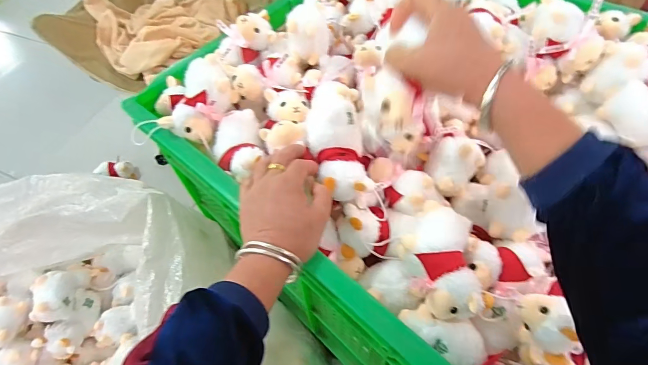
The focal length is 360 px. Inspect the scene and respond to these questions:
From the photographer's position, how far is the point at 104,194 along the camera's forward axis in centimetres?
62.0

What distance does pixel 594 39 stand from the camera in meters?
0.512

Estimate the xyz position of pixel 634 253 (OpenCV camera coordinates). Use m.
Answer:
(0.204, 0.047, 0.241)

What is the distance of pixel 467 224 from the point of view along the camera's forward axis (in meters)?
0.429

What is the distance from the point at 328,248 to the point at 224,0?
2.676 ft

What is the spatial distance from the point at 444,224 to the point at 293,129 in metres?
0.216

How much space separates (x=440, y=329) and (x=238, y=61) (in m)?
0.465

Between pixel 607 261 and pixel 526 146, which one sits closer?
pixel 607 261

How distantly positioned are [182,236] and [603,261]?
479mm

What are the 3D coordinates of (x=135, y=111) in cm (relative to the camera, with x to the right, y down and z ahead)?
(-27.8, -10.4, 53.1)

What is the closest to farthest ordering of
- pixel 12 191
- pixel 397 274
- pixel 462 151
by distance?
pixel 397 274 → pixel 462 151 → pixel 12 191

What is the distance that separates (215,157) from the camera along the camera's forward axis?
0.488 metres

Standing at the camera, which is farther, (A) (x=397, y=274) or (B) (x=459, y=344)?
(A) (x=397, y=274)

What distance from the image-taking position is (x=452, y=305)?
0.367 m

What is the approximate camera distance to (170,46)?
2.592 ft

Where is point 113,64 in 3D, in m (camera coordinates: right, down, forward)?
(-0.491, -0.275, 0.838)

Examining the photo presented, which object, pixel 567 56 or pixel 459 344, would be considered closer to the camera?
pixel 459 344

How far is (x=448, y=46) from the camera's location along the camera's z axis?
30.9 centimetres

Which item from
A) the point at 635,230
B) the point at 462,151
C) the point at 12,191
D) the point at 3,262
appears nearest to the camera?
the point at 635,230

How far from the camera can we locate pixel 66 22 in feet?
2.656

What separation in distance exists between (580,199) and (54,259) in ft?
2.538

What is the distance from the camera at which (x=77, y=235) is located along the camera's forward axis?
24.43 inches

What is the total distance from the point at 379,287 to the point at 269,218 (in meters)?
0.160
